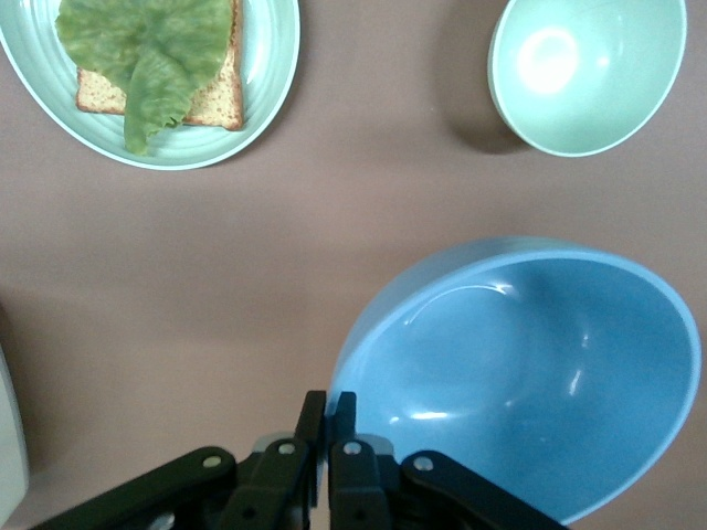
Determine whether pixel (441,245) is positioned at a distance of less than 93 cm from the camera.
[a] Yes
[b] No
[a]
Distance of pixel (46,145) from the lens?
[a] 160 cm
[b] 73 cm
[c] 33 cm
[c]
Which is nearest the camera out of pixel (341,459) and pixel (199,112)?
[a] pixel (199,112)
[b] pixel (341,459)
[b]
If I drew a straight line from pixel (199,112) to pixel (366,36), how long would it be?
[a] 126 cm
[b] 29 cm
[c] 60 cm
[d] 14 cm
[d]
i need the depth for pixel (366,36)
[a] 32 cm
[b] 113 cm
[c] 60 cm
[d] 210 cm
[a]
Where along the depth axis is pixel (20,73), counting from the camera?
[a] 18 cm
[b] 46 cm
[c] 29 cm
[c]
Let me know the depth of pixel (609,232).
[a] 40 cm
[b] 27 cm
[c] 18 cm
[a]
